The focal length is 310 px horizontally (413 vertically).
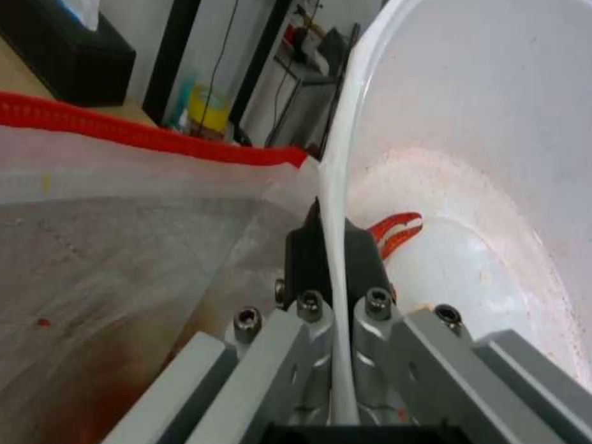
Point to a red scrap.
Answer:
(403, 236)

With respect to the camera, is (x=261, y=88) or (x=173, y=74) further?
(x=261, y=88)

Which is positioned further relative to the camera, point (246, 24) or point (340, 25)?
point (340, 25)

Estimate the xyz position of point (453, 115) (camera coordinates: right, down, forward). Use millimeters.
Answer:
(96, -49, 188)

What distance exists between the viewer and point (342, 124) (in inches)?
4.47

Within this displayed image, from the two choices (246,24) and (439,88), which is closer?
(439,88)

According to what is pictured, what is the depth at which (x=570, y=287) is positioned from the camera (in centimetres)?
19.0

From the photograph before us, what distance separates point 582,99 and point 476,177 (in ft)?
0.192

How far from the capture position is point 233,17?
1.012 metres

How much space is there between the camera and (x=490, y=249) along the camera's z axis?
204mm

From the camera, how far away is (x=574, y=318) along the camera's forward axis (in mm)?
188

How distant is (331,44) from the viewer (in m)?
2.114

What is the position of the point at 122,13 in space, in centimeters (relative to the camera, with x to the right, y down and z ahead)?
(-40.3, -36.4, 71.5)

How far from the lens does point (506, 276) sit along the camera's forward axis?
0.658 ft

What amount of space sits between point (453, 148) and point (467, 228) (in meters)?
0.041

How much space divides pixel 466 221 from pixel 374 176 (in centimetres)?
7.1

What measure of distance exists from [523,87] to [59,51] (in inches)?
25.45

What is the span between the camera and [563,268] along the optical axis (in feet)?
0.630
